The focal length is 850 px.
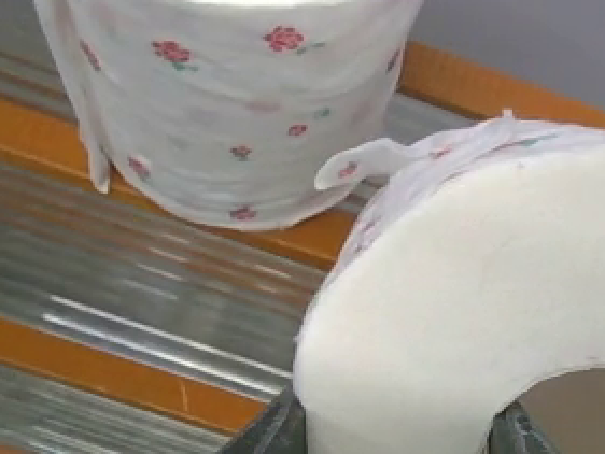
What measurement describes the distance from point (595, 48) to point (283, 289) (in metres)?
0.266

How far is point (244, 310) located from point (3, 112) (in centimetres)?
30.3

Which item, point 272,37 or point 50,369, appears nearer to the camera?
point 272,37

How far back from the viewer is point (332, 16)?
20.9 centimetres

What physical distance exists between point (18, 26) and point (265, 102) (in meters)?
0.185

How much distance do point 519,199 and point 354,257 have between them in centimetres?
2.7

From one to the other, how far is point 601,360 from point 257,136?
0.482ft

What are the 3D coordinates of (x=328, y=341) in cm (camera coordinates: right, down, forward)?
(0.4, 1.8, 13.1)

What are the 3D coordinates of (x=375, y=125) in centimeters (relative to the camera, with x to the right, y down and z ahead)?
(2.5, -3.4, 28.7)

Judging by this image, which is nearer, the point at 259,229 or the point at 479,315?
the point at 479,315

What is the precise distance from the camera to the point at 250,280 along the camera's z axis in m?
0.608

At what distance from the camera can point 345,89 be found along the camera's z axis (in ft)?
0.794

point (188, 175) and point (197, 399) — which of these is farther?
point (197, 399)

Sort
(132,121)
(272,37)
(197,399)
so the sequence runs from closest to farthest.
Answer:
(272,37), (132,121), (197,399)

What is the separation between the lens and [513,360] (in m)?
0.126

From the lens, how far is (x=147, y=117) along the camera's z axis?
25.3 centimetres

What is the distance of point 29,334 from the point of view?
0.422 metres

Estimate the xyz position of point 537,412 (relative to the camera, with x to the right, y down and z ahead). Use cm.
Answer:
(4.1, 3.2, 14.0)

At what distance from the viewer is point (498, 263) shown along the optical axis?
0.408 feet

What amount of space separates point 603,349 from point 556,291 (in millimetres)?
12

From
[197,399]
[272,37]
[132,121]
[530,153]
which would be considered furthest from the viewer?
[197,399]

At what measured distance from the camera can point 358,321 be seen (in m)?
0.130

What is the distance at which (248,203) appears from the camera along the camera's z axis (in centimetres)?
28.7
